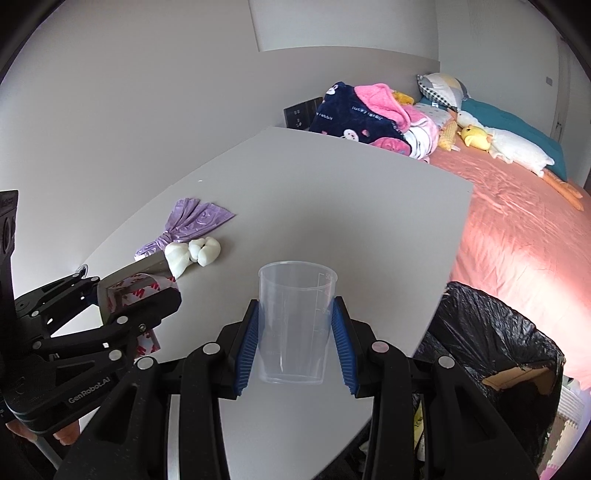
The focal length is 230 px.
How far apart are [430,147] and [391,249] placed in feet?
2.481

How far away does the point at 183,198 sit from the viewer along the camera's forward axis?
0.369 m

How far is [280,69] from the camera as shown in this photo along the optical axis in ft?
1.494

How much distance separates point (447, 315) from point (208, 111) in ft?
1.981

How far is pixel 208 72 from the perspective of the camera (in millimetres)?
336

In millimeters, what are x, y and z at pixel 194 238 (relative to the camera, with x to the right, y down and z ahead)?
(-138, -14, 282)

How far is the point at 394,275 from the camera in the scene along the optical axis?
214mm

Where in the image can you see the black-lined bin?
(495, 340)

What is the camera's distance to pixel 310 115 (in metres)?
0.605

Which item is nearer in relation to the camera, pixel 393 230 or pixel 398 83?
pixel 393 230

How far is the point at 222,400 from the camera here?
0.155 metres

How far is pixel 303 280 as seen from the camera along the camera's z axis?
0.107 m

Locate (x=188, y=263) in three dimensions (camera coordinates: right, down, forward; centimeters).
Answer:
(-12.9, 1.7, 24.7)

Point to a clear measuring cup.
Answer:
[294,321]

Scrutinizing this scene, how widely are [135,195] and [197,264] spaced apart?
0.256 metres

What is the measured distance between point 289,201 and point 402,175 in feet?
0.616

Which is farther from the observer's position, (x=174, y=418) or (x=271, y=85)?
(x=271, y=85)

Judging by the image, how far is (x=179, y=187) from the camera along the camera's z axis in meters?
0.400

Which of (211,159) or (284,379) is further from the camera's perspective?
(211,159)

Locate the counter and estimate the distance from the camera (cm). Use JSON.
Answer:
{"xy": [332, 207], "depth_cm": 29.3}
